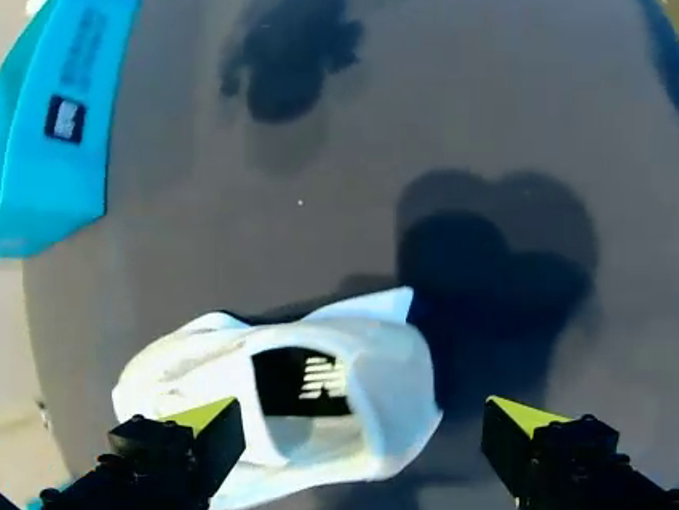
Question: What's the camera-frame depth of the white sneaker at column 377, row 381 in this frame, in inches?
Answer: approximately 4.9 inches

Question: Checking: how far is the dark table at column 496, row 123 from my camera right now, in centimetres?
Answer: approximately 20.9 centimetres

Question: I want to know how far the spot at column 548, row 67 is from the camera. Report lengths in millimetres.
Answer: approximately 196 millimetres

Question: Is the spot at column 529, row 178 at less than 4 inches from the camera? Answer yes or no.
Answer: no

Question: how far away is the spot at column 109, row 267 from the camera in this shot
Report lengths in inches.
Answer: approximately 12.4 inches

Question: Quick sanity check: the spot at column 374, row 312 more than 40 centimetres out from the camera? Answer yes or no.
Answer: no

